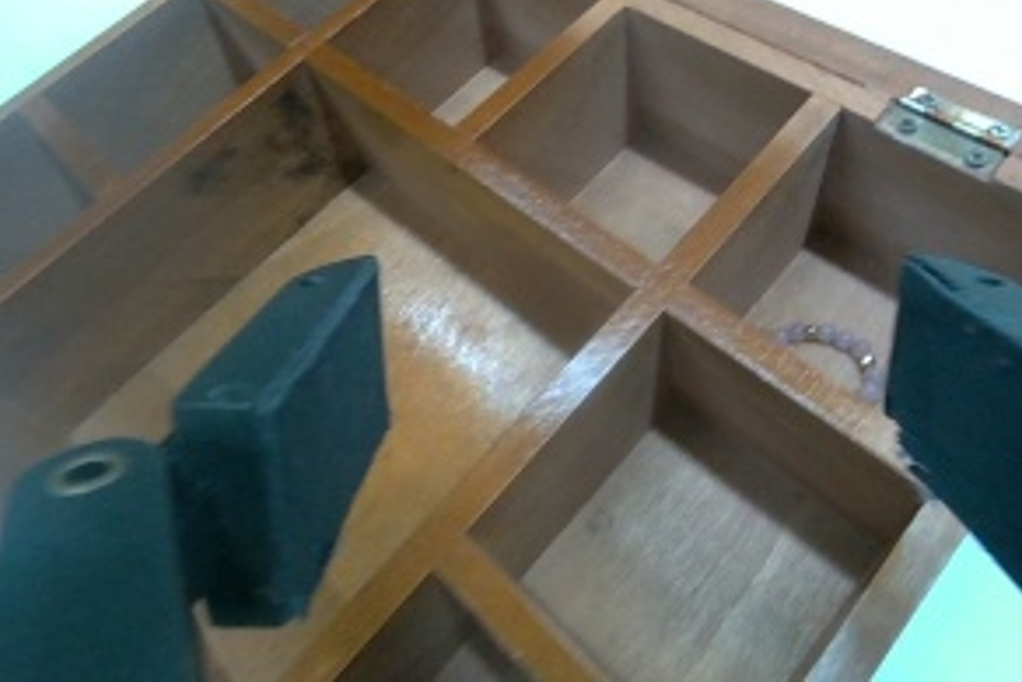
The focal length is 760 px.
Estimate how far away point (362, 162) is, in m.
0.242
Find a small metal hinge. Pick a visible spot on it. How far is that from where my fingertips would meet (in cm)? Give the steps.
Where the fingertips would meet: at (628, 320), depth ~ 11.2 cm
Small metal hinge: at (964, 138), depth ~ 15.9 cm
Forward = object depth - fingertip depth = 15.9 - 11.2 = 4.7 cm
Right of the fingertips ~ 7.5 cm
Down from the fingertips ~ -3.5 cm
Straight-line distance = sqrt(forward**2 + right**2 + down**2) = sqrt(4.7**2 + 7.5**2 + (-3.5)**2) = 9.5 cm
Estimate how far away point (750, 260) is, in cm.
17.4
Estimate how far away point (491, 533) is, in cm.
14.2
